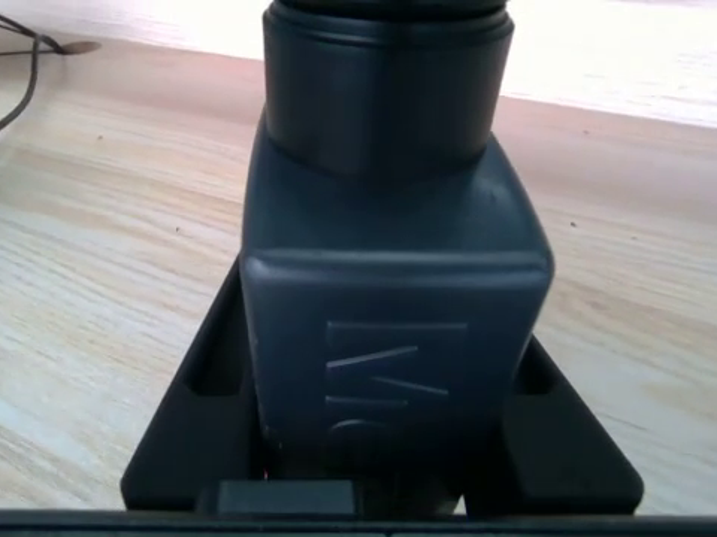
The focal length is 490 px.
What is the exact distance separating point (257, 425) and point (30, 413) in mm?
137

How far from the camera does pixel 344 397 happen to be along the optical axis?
69mm

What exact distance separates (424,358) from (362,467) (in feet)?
0.086

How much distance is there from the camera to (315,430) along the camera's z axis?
7.3 centimetres

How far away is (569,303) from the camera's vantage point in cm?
21.9

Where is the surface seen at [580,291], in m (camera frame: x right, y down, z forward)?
(0.097, 0.010, 0.225)

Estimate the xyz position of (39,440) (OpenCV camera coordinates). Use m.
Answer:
(-0.109, 0.059, 0.158)

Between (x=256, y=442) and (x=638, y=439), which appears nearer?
(x=256, y=442)

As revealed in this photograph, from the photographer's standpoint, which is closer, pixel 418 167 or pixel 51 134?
pixel 418 167

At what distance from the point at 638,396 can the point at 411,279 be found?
0.164 m

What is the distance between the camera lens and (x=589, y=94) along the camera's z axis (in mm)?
373

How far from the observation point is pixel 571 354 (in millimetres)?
197

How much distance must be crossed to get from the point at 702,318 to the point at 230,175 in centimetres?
24.8

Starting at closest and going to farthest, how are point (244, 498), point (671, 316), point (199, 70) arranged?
point (244, 498) → point (671, 316) → point (199, 70)

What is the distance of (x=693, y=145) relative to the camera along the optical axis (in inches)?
13.15

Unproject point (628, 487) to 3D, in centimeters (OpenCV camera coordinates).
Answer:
(3.7, 3.0, 7.0)

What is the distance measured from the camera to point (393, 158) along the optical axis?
0.064 meters

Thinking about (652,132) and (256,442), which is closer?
(256,442)

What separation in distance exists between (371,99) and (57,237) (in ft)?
0.808

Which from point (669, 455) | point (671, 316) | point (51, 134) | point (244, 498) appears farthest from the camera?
point (51, 134)

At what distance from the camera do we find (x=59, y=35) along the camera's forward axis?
1.737 feet

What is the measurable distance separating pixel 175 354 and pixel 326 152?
15.0 cm

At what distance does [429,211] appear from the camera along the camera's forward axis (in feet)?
0.206
